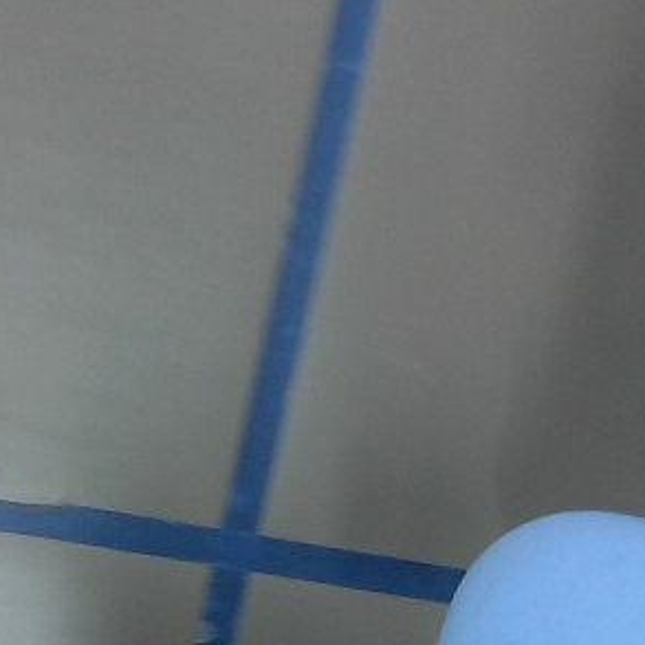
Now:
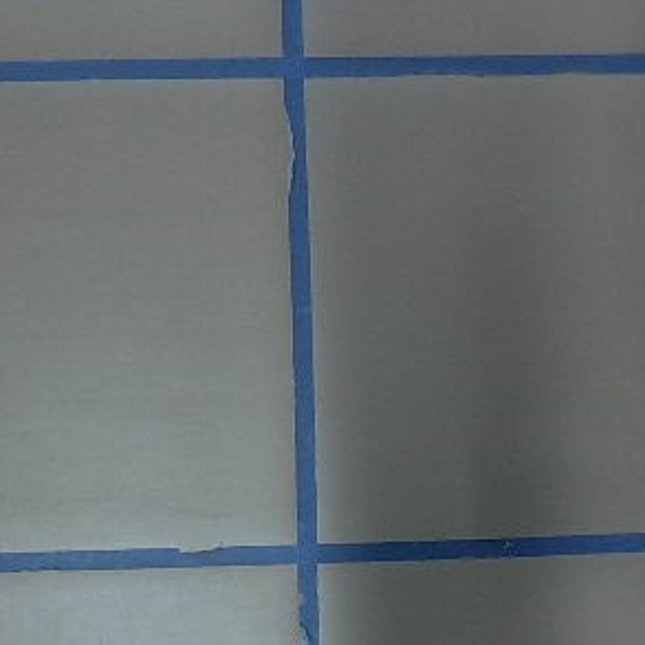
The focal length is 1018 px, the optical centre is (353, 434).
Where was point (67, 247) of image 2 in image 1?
out of view
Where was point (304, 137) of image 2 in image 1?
out of view
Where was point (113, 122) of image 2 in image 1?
out of view
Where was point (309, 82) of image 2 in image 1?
out of view
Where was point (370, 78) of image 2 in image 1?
out of view
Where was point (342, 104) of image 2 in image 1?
out of view
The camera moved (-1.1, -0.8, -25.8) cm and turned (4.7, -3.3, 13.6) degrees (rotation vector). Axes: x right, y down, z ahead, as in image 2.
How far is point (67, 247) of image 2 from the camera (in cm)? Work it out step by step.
Match in image 1: out of view, so can't triangulate
Estimated depth ≈ 49.9 cm
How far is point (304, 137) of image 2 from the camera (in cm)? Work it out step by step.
Match in image 1: out of view, so can't triangulate
Estimated depth ≈ 49.9 cm
